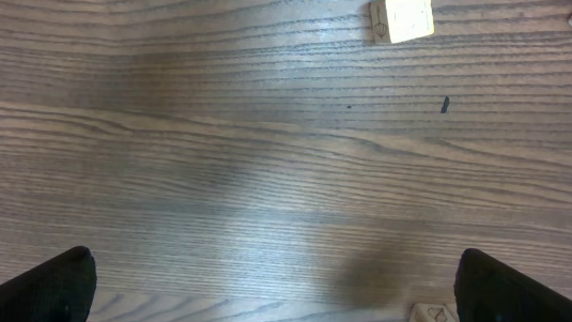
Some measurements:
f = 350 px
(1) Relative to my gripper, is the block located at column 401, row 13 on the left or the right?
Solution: right
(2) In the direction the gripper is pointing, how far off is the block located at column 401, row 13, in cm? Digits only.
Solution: 16.8
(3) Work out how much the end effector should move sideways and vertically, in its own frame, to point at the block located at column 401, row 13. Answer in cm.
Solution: 8.5 right and 5.0 up
